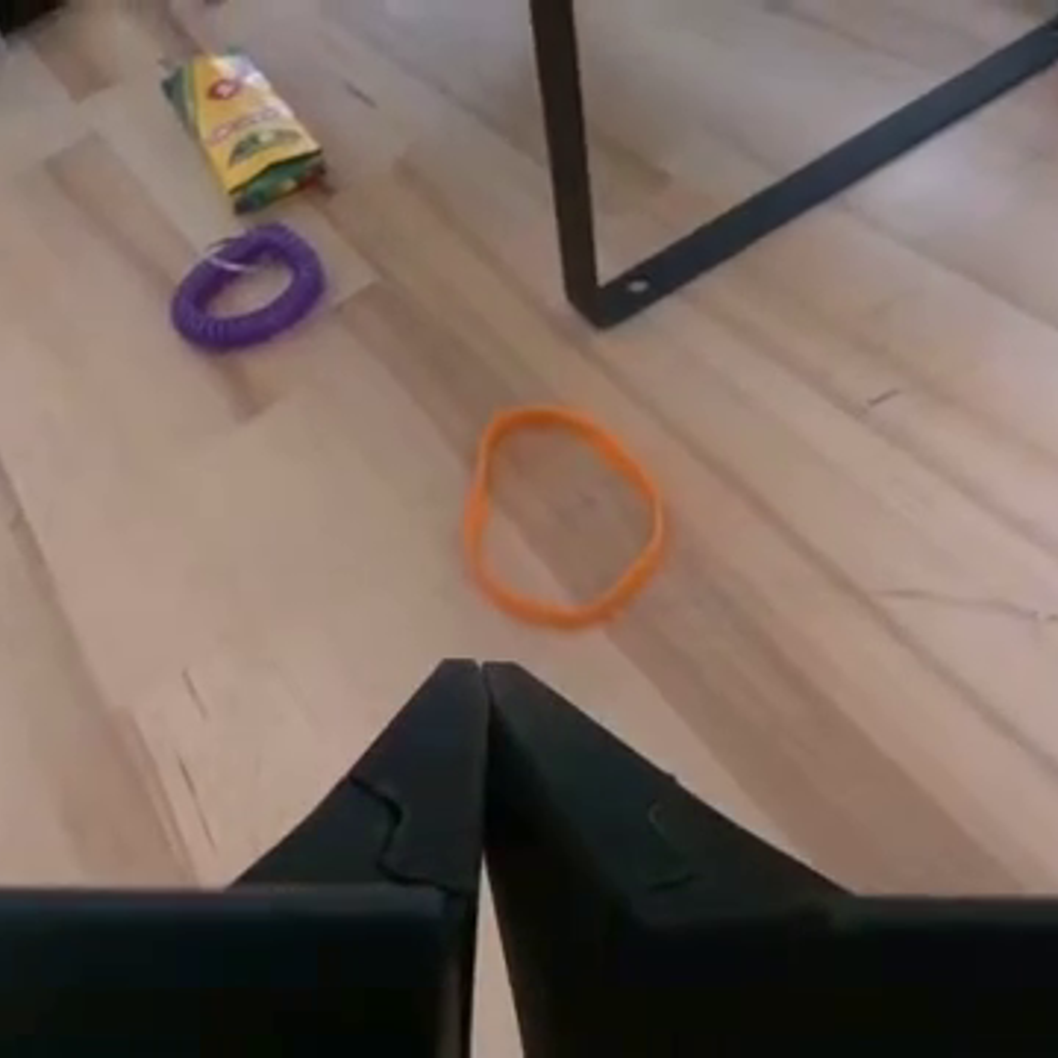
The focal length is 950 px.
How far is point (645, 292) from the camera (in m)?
0.281
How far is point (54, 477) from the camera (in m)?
0.294
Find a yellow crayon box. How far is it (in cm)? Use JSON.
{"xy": [251, 133], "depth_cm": 35.1}
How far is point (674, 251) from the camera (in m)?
0.288
